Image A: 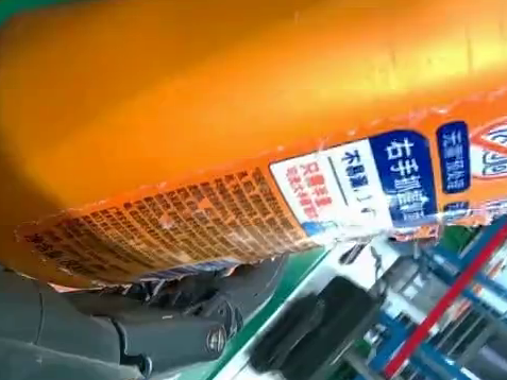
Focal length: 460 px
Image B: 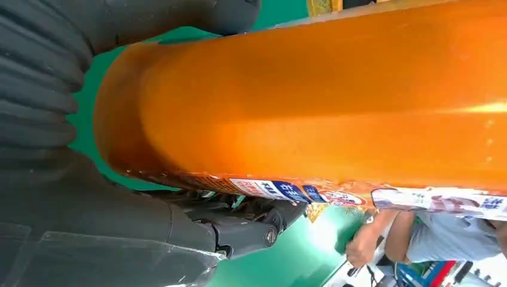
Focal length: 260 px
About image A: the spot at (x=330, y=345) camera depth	947 millimeters.
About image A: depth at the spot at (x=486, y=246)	2426 millimeters.
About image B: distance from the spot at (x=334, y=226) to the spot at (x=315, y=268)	131 millimeters.
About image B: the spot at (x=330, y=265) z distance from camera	655 millimeters.
